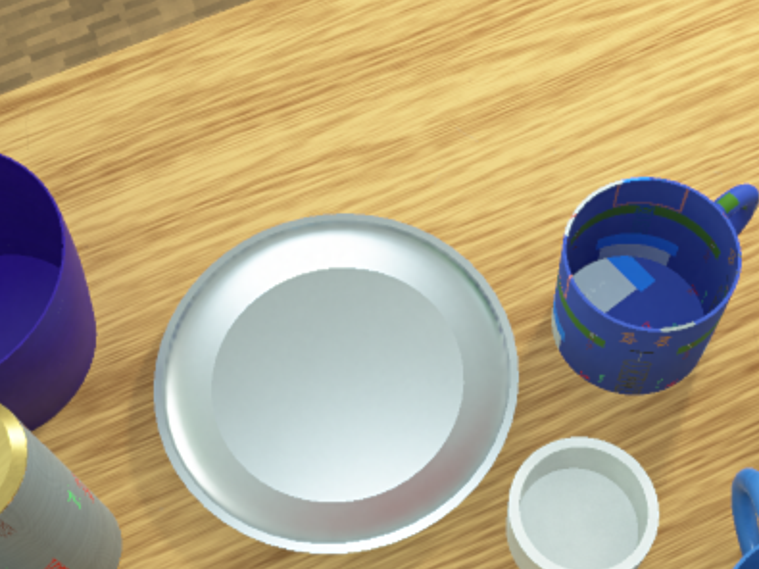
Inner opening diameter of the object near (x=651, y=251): 0.073 m
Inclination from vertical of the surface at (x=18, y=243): 11 degrees
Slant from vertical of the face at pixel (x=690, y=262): 0 degrees
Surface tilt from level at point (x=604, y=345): 90 degrees
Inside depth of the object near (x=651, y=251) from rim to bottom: 0.070 m
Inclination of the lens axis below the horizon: 63 degrees
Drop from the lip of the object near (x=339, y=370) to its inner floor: 0.009 m
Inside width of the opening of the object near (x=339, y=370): 0.166 m
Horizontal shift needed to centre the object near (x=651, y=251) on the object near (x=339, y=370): 0.145 m
